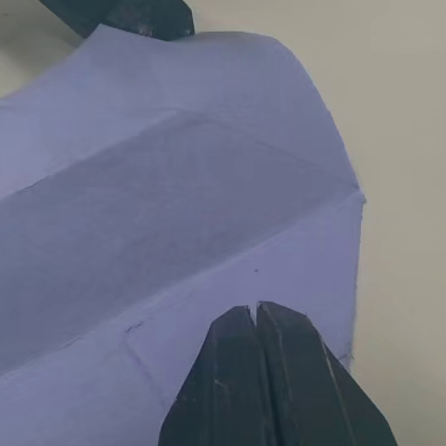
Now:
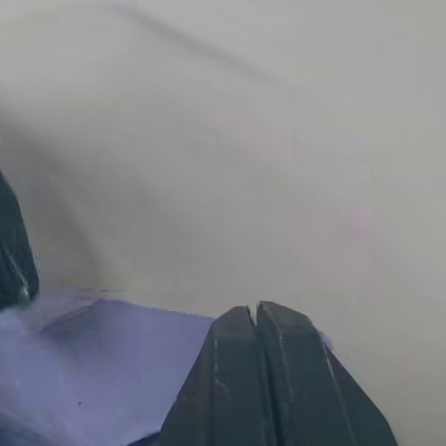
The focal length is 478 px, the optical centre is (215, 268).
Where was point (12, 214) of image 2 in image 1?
moved
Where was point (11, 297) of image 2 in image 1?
moved
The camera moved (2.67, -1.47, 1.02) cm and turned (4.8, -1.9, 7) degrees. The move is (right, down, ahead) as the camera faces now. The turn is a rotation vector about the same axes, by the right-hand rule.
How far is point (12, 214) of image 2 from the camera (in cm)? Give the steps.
Match in image 1: it moved, so can't triangulate
Depth by eye ≈ 9.1 cm
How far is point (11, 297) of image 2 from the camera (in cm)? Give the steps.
Match in image 1: it moved, so can't triangulate
Depth by eye ≈ 9.5 cm
